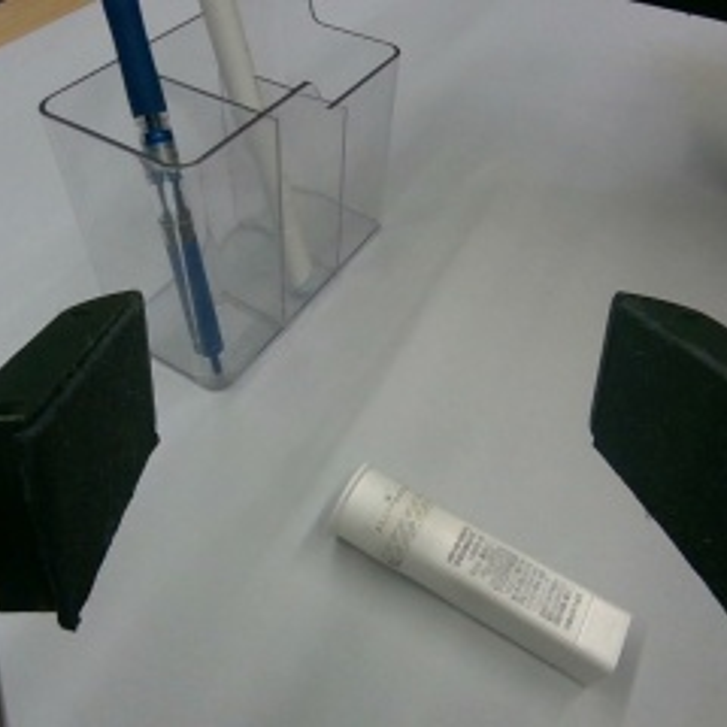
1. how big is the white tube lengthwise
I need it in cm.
It's 8.9 cm long.
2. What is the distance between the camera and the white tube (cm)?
19.0 cm, roughly.
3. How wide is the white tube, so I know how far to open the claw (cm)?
About 2.3 cm across.
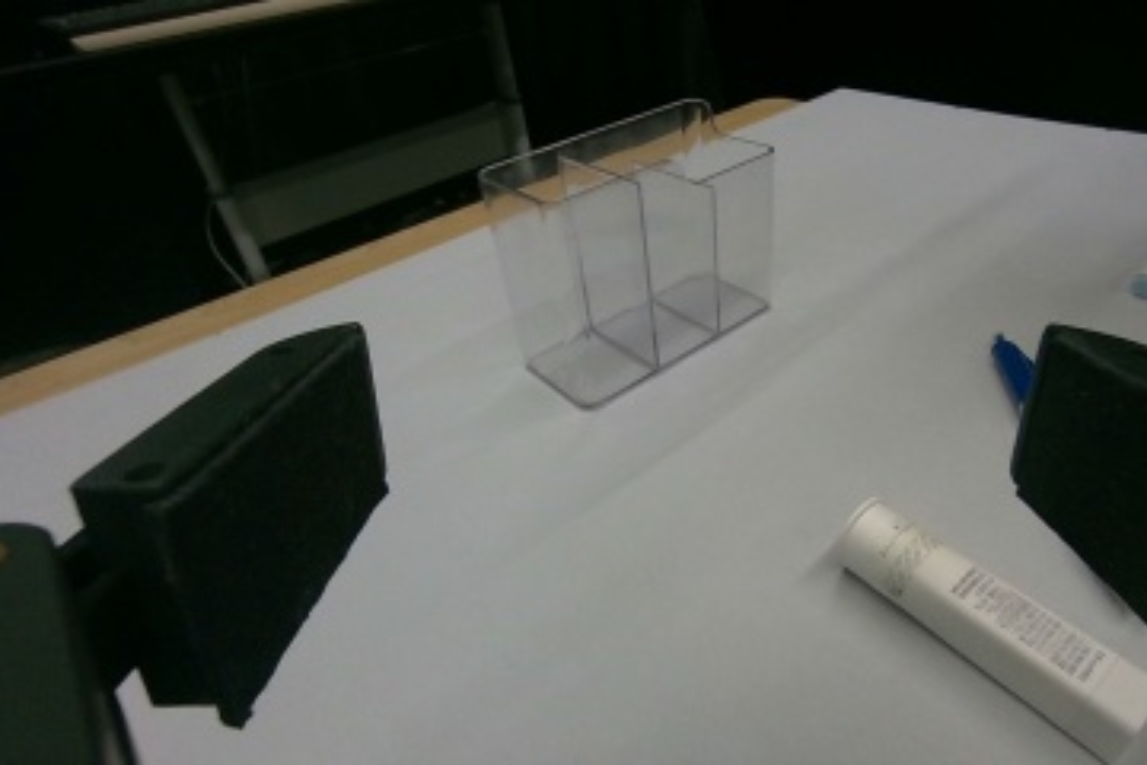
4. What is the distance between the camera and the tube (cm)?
19.0 cm, roughly.
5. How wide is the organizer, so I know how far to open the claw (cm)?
About 13.1 cm across.
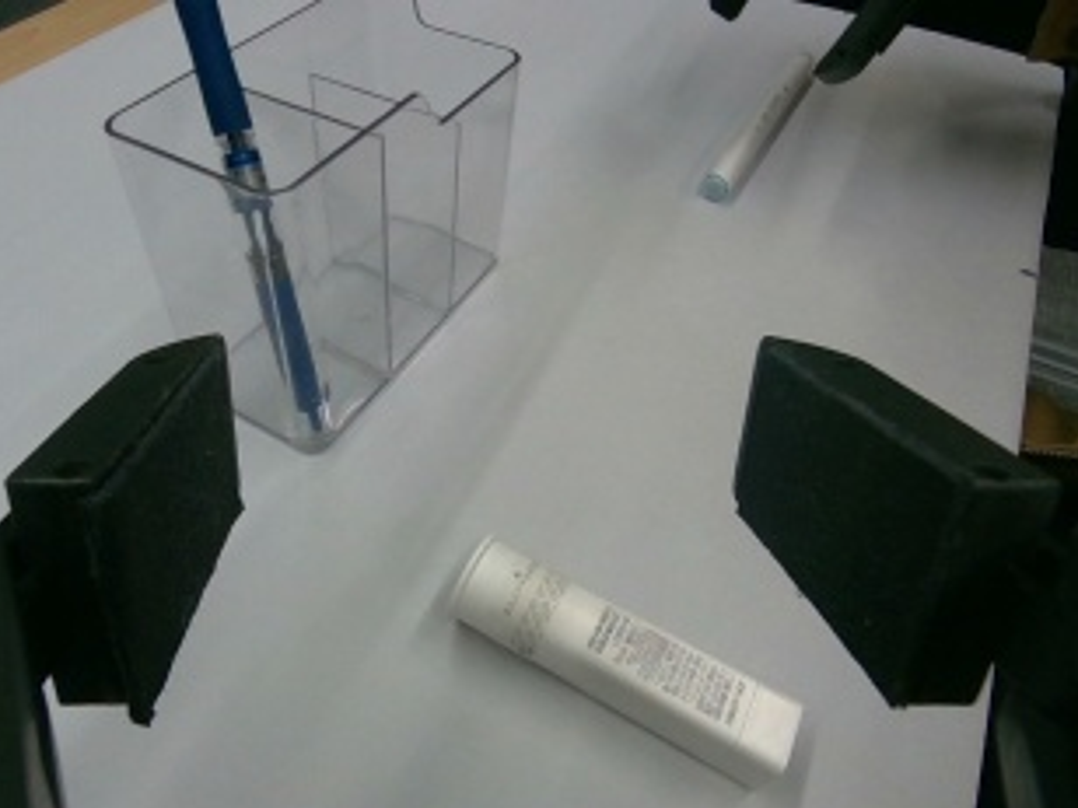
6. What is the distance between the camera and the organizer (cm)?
22.3 cm, roughly.
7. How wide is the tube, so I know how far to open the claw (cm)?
About 2.3 cm across.
